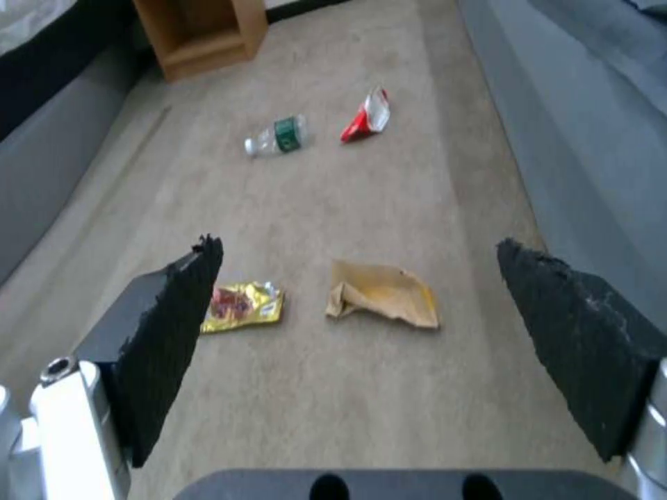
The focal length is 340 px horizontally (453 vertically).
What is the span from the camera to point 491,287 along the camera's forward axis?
0.54 meters

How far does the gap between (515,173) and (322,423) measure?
20.06 inches

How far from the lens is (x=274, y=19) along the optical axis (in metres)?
1.58

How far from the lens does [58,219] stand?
0.98 m

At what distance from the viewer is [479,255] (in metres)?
0.58

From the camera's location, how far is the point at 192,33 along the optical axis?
1.54m

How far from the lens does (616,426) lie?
7.6cm

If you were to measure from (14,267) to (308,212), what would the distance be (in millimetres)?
787

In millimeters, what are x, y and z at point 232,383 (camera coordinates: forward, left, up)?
(546, 165, -161)

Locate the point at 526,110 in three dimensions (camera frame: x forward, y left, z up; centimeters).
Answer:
(53.7, -30.6, 16.9)

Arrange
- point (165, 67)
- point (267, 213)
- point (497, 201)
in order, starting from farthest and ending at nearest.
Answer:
point (165, 67) → point (267, 213) → point (497, 201)

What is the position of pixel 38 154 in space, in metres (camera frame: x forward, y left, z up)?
(0.962, 0.848, 0.208)

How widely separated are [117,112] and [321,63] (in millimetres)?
842

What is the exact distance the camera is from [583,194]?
1.247ft

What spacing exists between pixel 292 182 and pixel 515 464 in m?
0.62

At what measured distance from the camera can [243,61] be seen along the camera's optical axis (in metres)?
1.38

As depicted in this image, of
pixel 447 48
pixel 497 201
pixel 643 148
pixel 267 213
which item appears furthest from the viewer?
pixel 447 48

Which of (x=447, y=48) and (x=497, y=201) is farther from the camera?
(x=447, y=48)

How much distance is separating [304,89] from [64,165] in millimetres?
769

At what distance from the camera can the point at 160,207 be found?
89.8 centimetres

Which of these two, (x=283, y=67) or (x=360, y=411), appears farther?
(x=283, y=67)

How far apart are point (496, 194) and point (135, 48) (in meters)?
1.65
